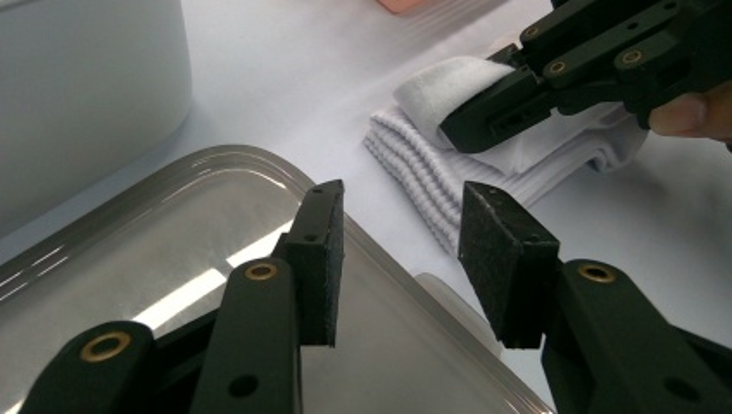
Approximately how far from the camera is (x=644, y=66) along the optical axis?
4.36 inches

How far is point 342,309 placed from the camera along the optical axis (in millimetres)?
136

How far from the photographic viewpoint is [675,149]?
226mm

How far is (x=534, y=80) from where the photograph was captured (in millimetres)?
132

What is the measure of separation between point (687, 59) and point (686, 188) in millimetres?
138

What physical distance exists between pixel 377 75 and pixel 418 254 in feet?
0.325

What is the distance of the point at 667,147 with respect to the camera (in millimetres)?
225

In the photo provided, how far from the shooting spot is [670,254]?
0.611 feet

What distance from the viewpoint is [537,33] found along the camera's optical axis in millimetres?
143

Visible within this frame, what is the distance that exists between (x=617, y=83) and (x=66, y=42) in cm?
15.6

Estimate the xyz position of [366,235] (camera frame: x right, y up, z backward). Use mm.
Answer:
(1, -12, -152)

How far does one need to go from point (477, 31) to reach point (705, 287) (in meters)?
0.185

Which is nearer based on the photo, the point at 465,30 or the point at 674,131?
the point at 674,131

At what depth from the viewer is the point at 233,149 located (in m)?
0.156

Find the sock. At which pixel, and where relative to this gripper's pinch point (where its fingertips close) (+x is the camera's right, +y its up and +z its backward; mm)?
(427, 185), offset (16, 15, -47)

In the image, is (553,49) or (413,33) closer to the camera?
(553,49)

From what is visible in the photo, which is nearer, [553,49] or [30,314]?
[30,314]

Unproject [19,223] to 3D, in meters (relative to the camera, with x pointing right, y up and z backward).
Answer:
(-0.113, -0.006, -0.122)
